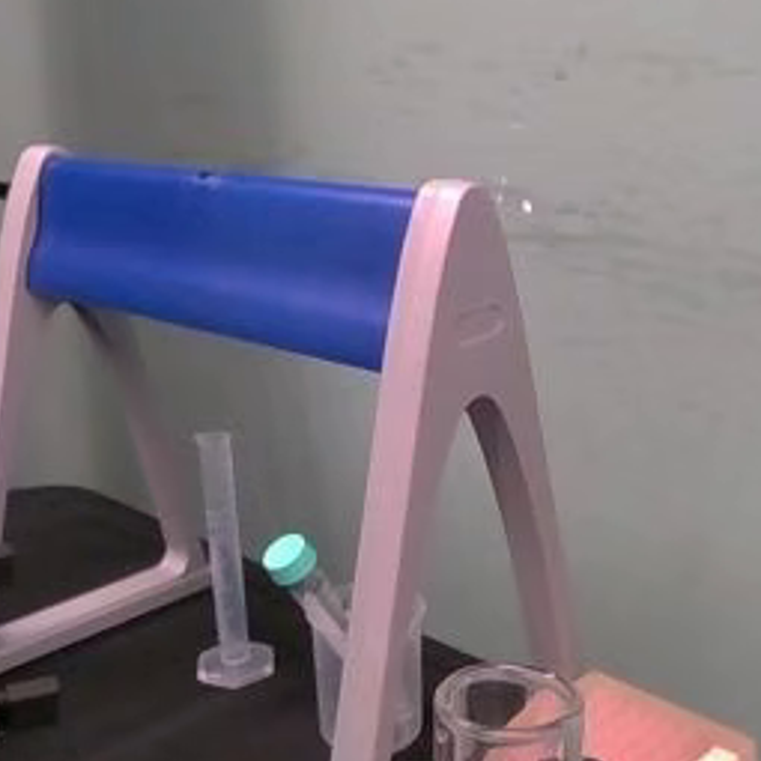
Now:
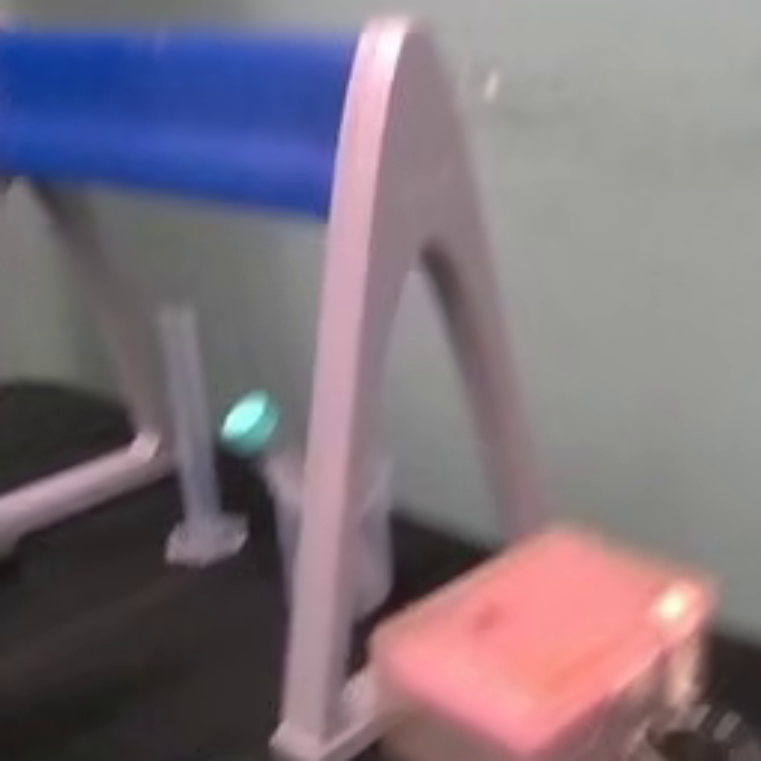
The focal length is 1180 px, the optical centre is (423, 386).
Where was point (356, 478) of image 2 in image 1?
[399, 627]
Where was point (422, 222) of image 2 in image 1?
[473, 377]
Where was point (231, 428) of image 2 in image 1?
[270, 560]
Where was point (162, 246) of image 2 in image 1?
[190, 348]
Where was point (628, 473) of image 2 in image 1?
[654, 598]
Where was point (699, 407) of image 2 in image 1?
[729, 536]
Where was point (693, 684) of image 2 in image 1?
out of view
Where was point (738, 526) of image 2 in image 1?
out of view
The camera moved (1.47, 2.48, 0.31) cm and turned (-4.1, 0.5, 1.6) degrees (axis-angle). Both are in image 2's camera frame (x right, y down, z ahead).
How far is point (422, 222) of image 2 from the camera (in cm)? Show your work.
In image 1: (473, 377)
Lens distortion: small
Without the rotation = (473, 377) rotated by (4.1, -0.5, -1.6) degrees = (461, 291)
Parallax in y = 291 - 222 = 69 px
Pixels from centre = 291 - 386 = -95 px
Depth = (focal length · move down - pixels from centre · move ahead) / parallax = (1180 · 2.48 - (-95) · 0.31) / 69 = (2926.4 - (-29.45)) / 69 = 2955.85 / 69 = 42.8 cm
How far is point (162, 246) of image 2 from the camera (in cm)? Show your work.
In image 1: (190, 348)
Lens distortion: small
Without the rotation = (190, 348) rotated by (4.1, -0.5, -1.6) degrees = (176, 270)
Parallax in y = 270 - 246 = 24 px
Pixels from centre = 270 - 386 = -116 px
Depth = (focal length · move down - pixels from centre · move ahead) / parallax = (1180 · 2.48 - (-116) · 0.31) / 24 = (2926.4 - (-35.96)) / 24 = 2962.36 / 24 = 123.4 cm
